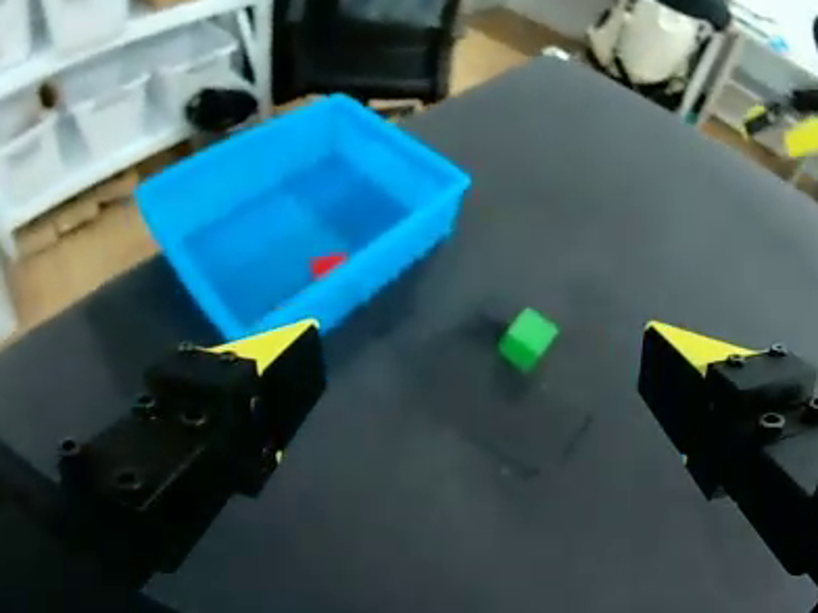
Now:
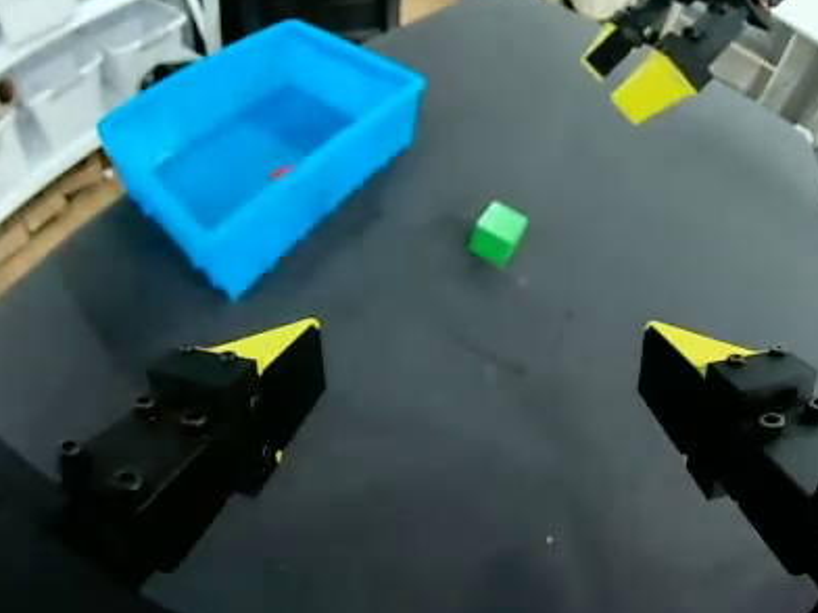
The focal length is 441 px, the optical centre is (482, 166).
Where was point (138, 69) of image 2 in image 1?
[185, 90]
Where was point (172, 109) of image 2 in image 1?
[213, 178]
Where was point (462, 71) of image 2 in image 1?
[507, 154]
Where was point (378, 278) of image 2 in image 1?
[406, 375]
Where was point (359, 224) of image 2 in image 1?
[392, 317]
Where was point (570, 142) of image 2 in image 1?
[609, 240]
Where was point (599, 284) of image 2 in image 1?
[619, 394]
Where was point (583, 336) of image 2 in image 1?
[596, 445]
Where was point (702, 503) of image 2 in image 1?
[683, 603]
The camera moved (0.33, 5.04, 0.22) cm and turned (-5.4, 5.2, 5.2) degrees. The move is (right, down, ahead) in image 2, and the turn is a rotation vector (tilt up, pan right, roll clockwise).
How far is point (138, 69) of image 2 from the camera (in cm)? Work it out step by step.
In image 1: (185, 90)
Lens distortion: too large to triangulate
Depth by eye: about 106.6 cm
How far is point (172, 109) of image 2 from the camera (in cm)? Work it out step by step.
In image 1: (213, 178)
Lens distortion: too large to triangulate
Depth by eye: about 29.9 cm
